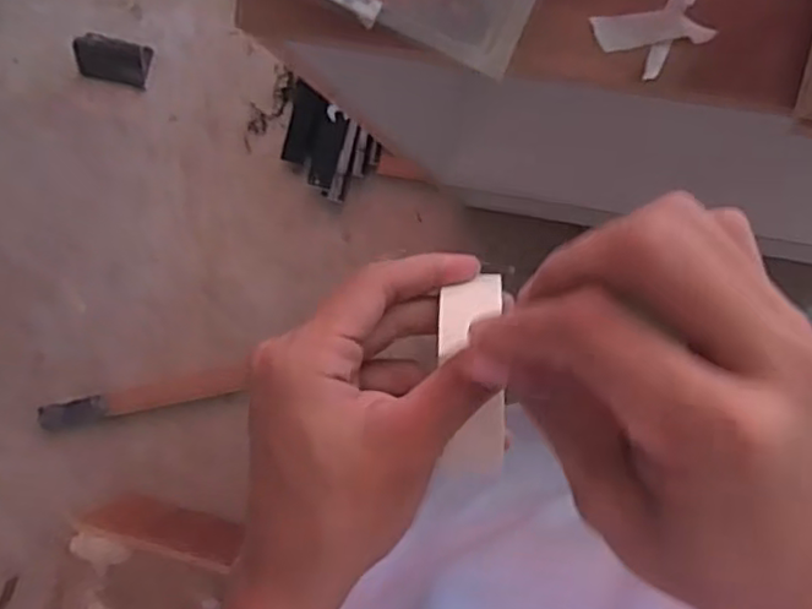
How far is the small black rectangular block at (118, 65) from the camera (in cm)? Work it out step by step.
Edges: (72, 51), (150, 70)
True size ≈ 15.0 cm
Size in pixels = √((150 - 72)² + (70 - 51)²) = 80 px
Focal length ≈ 770 px
Depth = focal length · true size / size in pixels = 770 · 15.0 / 80 = 144.4 cm
